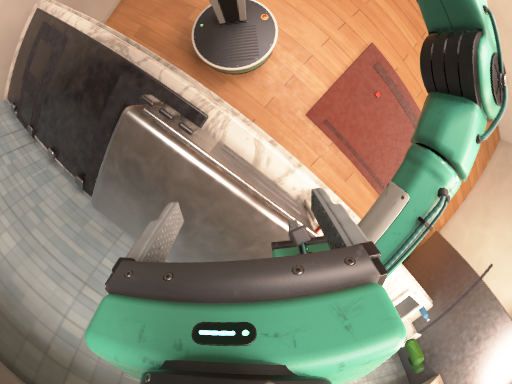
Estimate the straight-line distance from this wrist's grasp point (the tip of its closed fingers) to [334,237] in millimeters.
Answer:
79

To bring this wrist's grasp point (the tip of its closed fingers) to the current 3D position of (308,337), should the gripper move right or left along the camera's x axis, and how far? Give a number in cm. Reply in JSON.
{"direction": "right", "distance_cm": 2.4}

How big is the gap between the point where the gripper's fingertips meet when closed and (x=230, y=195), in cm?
33.7

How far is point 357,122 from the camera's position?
1509 mm

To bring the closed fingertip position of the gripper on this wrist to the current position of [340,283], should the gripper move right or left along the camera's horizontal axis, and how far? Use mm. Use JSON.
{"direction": "right", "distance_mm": 38}

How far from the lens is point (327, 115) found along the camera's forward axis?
149.0 centimetres

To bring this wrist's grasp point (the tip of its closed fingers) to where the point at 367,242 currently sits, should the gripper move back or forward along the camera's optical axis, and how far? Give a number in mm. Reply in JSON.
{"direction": "back", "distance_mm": 74}

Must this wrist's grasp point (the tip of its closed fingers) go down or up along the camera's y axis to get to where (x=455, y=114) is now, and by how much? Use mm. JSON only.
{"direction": "up", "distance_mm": 85}

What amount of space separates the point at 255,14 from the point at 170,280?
1.485m

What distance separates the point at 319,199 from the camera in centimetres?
14.1

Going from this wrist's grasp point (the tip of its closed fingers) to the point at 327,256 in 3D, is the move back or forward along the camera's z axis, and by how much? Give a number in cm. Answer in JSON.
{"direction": "back", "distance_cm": 9.2}

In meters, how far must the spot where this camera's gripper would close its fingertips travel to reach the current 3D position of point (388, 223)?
0.144

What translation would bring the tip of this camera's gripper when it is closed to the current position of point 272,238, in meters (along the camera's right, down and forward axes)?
(0.056, 0.121, 0.393)

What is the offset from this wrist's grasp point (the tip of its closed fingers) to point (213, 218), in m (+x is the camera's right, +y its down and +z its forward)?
(-0.104, 0.059, 0.361)

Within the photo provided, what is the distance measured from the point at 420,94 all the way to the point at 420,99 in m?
0.053

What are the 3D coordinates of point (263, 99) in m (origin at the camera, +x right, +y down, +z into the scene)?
(0.059, -0.725, 1.457)

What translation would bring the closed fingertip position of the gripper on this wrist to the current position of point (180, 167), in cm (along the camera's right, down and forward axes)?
(-17.4, -7.1, 29.7)

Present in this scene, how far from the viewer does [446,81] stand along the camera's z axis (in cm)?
11.6

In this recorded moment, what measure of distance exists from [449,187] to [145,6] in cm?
216.9

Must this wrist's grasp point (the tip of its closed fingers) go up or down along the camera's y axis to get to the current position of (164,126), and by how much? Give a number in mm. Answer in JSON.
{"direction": "up", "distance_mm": 162}
